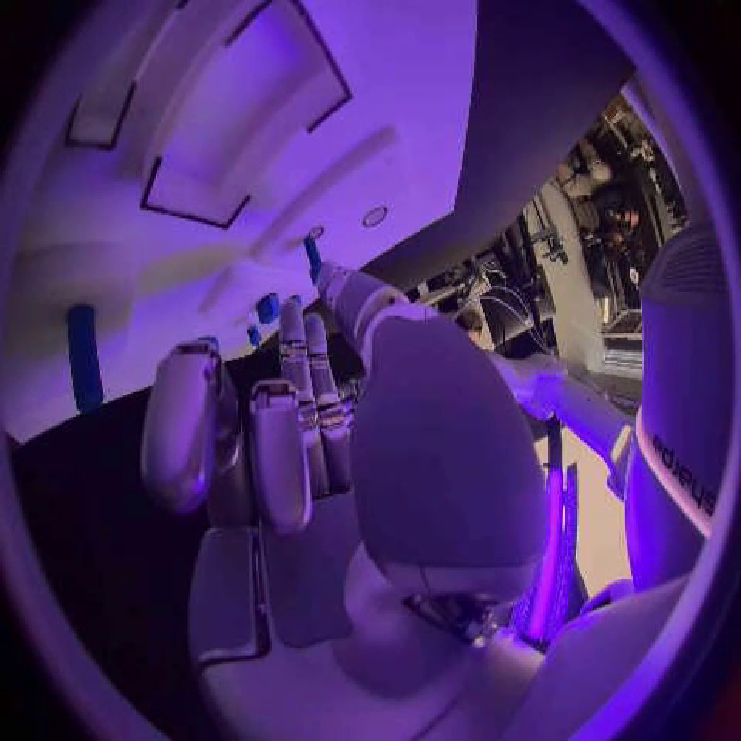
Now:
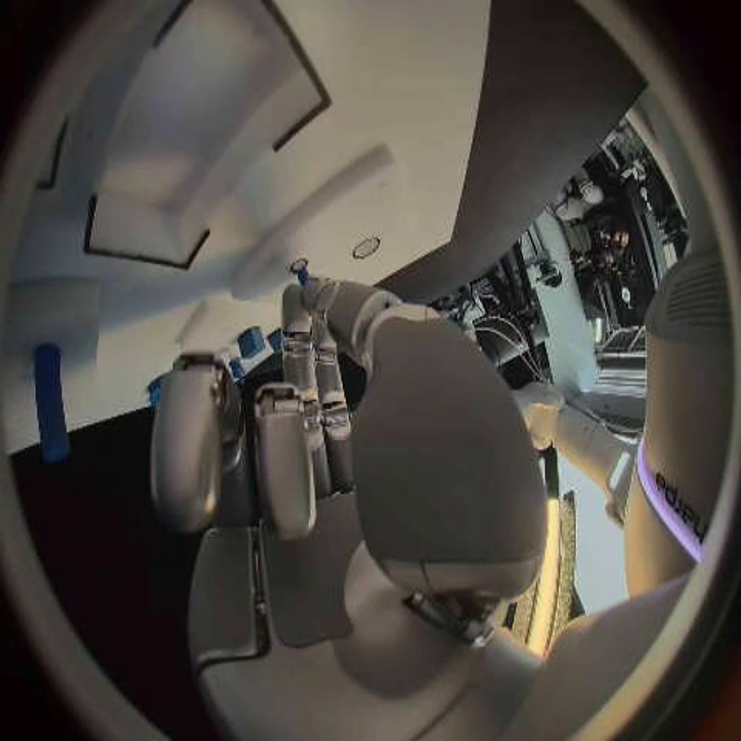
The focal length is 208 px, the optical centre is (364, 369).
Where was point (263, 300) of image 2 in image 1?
[283, 265]
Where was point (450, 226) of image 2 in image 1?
[451, 197]
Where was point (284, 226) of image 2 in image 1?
[307, 195]
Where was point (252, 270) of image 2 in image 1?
[276, 236]
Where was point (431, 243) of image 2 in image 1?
[435, 213]
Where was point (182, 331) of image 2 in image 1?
[207, 297]
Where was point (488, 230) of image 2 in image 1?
[490, 202]
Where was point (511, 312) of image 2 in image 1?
[517, 285]
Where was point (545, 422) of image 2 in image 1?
[549, 392]
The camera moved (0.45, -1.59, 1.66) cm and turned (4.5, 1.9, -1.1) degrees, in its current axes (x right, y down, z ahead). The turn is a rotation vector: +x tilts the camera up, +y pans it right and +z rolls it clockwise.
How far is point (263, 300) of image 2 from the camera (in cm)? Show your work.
Match in image 1: (283, 265)
Lens distortion: too large to triangulate
Estimated depth ≈ 14.0 cm
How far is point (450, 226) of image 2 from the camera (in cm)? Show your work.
Match in image 1: (451, 197)
Lens distortion: too large to triangulate
Estimated depth ≈ 17.6 cm
